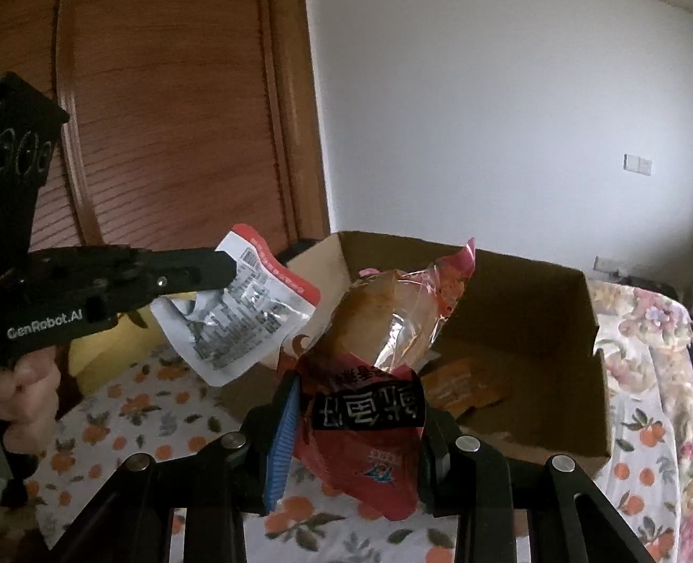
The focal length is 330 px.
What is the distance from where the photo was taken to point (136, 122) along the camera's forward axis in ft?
2.041

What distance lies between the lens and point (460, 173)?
173.3 centimetres

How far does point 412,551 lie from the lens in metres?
0.177

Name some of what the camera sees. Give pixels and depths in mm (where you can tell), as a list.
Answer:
- white-and-red pouch (238, 310): 165 mm
- bed (669, 447)
- red chicken-leg pack (372, 368): 96 mm

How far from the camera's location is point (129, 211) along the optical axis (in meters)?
0.670

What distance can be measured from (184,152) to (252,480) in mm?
917

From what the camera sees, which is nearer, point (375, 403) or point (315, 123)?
point (375, 403)

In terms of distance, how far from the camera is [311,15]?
5.406ft

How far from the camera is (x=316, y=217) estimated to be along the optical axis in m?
2.188

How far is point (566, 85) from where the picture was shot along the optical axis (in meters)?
1.173

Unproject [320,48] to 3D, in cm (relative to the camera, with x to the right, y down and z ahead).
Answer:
(-17.4, -154.3, 175.8)

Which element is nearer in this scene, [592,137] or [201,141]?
[201,141]

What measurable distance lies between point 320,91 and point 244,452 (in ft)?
7.454

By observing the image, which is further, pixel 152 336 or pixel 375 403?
pixel 152 336

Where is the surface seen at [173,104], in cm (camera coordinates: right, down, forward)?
(-46.5, -48.3, 69.7)

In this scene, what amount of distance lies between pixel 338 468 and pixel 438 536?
0.172m

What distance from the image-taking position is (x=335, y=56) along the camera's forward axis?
1.742m

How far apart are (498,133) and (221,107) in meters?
1.405
